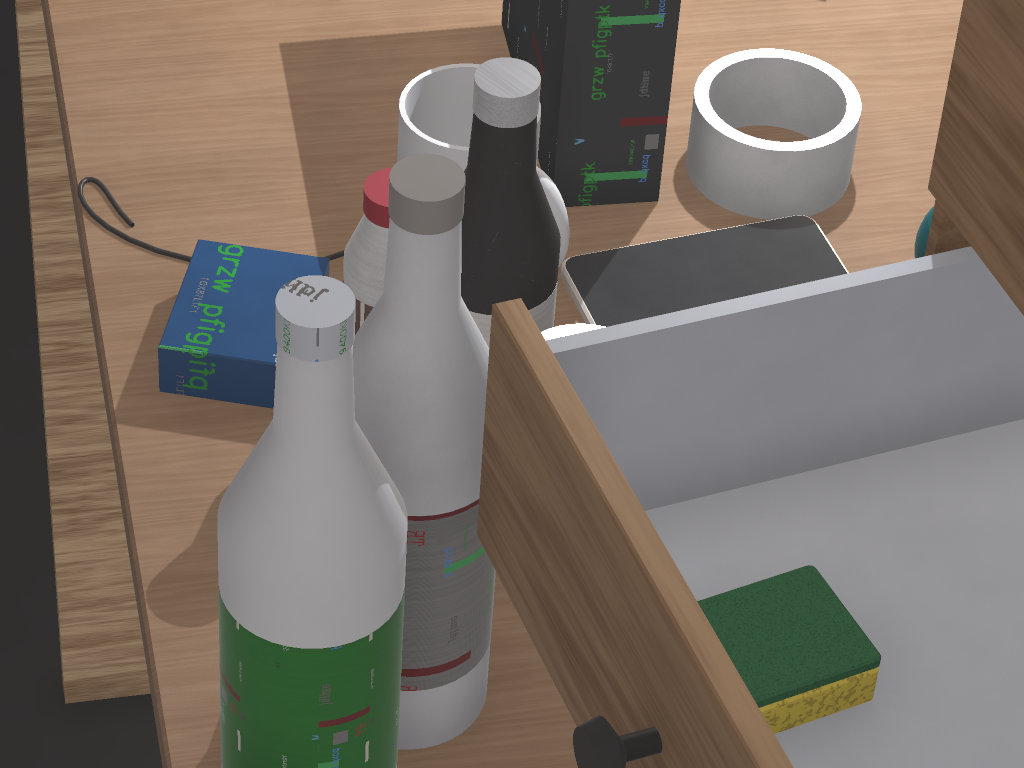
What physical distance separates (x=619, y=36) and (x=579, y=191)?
104mm

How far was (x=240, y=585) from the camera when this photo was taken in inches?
47.08

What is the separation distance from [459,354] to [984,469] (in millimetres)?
241

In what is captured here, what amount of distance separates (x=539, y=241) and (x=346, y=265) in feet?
0.366

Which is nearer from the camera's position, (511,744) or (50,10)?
(511,744)

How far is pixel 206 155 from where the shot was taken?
166.8cm

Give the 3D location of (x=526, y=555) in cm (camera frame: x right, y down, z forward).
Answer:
(0.6, 6.8, 119.9)

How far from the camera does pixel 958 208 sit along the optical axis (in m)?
1.198

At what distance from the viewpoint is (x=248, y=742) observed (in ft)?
4.121

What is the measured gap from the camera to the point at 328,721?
4.053 ft

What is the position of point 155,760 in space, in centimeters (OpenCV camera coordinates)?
(-27.8, 29.4, 235.7)

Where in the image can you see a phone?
[698, 269]

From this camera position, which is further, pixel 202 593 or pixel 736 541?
pixel 202 593

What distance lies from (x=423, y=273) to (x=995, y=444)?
0.916ft

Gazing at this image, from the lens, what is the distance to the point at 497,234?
1.386 m

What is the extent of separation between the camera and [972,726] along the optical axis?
1194 mm

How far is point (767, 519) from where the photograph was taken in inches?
50.09

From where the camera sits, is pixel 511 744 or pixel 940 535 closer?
pixel 940 535
